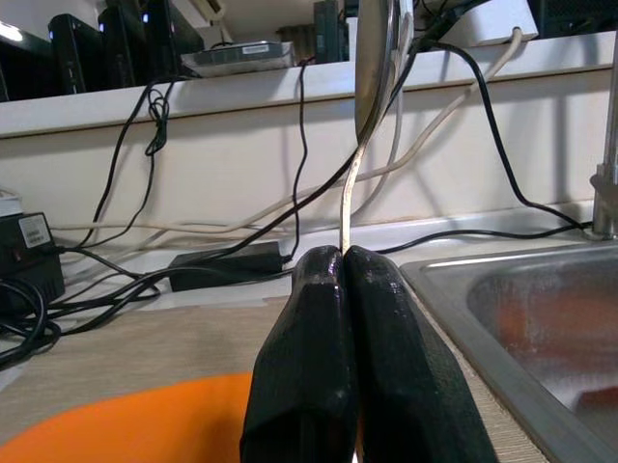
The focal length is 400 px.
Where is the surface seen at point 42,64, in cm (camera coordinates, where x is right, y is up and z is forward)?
(-38.1, 24.1, 54.8)

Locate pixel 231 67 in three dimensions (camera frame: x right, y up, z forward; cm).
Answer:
(-9.0, 18.6, 43.2)

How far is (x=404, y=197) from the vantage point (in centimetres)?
52.4

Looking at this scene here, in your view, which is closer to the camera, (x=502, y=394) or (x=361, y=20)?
(x=361, y=20)

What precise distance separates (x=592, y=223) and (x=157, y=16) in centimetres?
60.8

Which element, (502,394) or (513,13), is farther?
(513,13)

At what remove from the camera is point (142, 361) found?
1.011 ft

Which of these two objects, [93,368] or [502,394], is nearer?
[502,394]

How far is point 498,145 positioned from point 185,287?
1.279 feet

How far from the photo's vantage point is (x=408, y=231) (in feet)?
1.721

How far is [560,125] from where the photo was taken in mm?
505

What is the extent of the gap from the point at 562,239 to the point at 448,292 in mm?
221

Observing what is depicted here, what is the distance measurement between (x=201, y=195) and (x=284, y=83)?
0.579ft

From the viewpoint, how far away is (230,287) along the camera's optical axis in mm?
458

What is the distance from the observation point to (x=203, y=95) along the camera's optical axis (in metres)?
0.466

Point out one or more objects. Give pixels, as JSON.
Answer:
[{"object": "spoon", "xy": [372, 68]}]

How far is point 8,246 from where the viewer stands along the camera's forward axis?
0.428 meters

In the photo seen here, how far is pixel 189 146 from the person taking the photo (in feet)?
1.628
